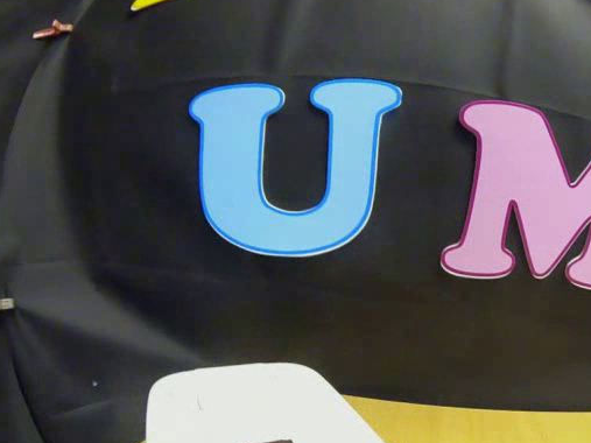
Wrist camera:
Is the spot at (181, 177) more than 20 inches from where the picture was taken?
Yes.
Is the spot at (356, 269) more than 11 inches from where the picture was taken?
Yes.
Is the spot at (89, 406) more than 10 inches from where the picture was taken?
Yes.
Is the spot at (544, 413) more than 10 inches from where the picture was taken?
Yes.
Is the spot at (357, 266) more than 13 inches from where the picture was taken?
Yes.
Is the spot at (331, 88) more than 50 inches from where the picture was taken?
No.
